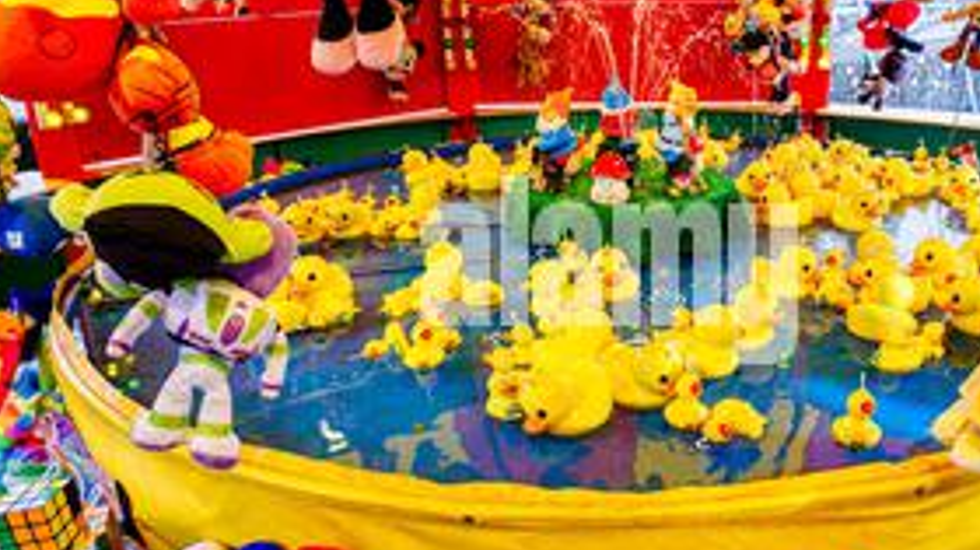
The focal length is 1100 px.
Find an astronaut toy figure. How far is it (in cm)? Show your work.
Pixel: (211, 348)
Edges: (162, 450), (267, 215)
Size in pixels = √((267 − 162)² + (450 − 215)²) = 257 px
Actual size ≈ 25.6 cm
Distance from the camera = focal length × actual size ÷ size in pixels = 1100 × 25.6 ÷ 257 = 109.6 cm
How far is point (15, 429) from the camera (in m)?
1.624
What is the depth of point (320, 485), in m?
1.344
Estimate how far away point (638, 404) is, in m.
1.648
